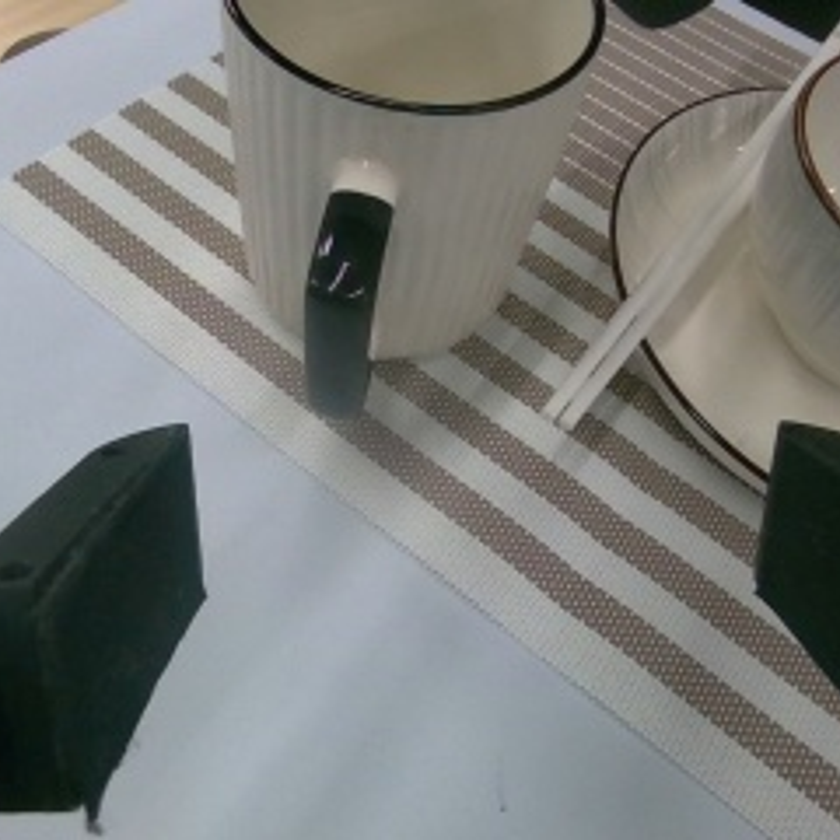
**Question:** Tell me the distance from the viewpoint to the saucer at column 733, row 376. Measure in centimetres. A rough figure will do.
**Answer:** 24 centimetres.

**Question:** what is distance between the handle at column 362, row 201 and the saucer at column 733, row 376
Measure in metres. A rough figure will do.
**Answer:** 0.15 metres.

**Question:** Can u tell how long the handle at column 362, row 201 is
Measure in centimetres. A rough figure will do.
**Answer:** 6 centimetres.

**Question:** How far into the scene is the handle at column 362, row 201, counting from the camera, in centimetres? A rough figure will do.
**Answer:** 15 centimetres.

